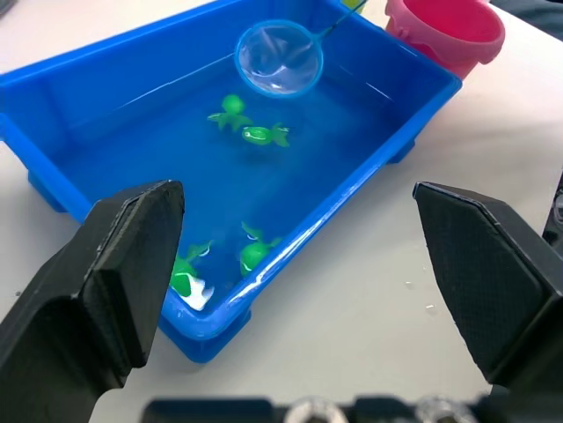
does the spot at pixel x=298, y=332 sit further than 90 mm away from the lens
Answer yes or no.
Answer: Yes
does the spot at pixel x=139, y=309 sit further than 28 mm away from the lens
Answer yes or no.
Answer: Yes
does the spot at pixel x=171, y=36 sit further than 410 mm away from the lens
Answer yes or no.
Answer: No
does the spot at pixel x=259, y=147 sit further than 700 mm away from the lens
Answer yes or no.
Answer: No
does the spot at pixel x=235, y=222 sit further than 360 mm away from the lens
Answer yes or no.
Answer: No
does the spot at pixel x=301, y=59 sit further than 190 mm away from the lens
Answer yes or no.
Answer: Yes
